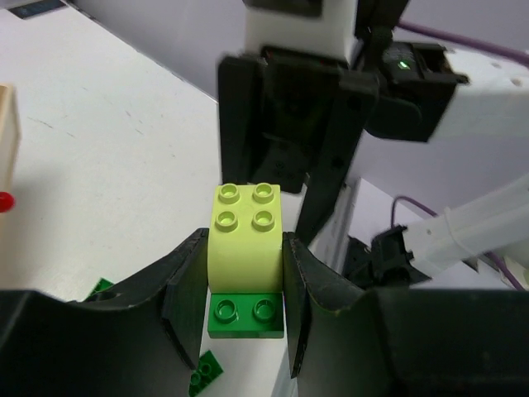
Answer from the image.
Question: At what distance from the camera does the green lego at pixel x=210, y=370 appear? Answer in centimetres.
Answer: 37.7 cm

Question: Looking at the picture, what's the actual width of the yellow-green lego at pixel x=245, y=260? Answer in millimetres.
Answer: 31 mm

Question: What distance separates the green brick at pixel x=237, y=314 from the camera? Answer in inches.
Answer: 5.2 in

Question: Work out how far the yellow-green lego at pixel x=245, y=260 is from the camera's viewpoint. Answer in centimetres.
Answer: 13.4 cm

